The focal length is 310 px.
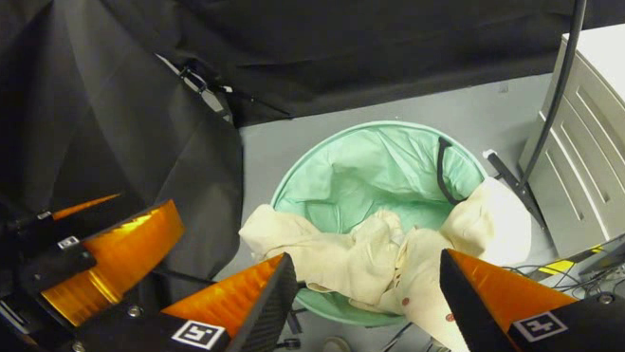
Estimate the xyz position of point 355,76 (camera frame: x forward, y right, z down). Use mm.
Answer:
(926, 135, -364)

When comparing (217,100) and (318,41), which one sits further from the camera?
(217,100)

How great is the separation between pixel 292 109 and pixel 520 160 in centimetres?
80.5

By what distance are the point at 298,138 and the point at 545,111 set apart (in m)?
0.841

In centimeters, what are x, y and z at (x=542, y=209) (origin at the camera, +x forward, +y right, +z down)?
(66.2, 62.0, 13.9)

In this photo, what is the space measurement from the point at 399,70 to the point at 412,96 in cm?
13.9

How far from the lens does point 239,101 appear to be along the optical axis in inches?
42.66

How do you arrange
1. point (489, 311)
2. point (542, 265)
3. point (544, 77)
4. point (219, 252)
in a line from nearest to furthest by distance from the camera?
1. point (489, 311)
2. point (542, 265)
3. point (544, 77)
4. point (219, 252)

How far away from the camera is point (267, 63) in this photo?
893 mm

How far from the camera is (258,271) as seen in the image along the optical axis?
14.3 cm

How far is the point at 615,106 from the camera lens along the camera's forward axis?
0.282 m

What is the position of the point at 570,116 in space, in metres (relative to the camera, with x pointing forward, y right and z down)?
(0.427, 0.502, -0.108)

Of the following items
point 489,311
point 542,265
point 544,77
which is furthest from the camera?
point 544,77

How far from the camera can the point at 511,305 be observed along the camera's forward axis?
8.7cm

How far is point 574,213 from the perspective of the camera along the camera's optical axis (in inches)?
19.61

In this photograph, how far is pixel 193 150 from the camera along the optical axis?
1.012m

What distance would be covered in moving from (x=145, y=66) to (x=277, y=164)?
61.5cm

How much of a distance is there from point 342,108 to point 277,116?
0.851ft

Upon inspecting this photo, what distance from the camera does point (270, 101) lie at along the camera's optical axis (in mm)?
1054

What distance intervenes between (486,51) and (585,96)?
0.524 meters

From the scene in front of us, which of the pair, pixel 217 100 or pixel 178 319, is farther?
pixel 217 100

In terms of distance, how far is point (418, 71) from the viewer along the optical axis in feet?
2.903

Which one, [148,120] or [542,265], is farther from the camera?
[148,120]
